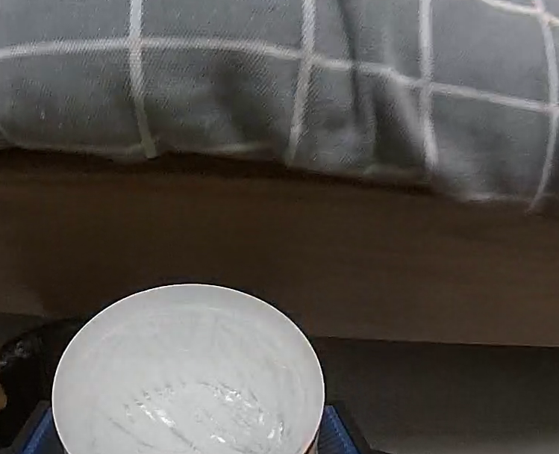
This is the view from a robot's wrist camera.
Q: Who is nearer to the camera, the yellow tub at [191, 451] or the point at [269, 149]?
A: yellow tub at [191, 451]
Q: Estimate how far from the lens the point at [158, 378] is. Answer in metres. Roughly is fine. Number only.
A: 0.10
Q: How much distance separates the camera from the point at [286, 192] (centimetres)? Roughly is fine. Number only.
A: 19
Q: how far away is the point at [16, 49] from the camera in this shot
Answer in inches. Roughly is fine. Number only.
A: 5
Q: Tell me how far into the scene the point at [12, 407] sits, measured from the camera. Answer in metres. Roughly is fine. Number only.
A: 0.29
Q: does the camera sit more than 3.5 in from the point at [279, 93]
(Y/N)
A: Y
